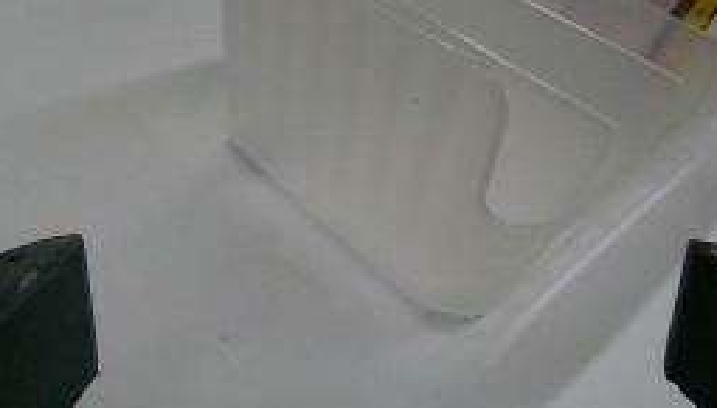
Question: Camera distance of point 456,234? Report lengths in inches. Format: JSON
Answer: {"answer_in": 7.0}

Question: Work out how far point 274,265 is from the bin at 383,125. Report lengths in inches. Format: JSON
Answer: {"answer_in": 2.6}

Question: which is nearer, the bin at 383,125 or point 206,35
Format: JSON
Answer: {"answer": "bin at 383,125"}

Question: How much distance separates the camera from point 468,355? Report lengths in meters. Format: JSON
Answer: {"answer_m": 0.197}

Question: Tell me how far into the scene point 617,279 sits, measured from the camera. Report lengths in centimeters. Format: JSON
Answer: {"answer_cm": 23.7}

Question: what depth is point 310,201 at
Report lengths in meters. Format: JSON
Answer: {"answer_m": 0.226}

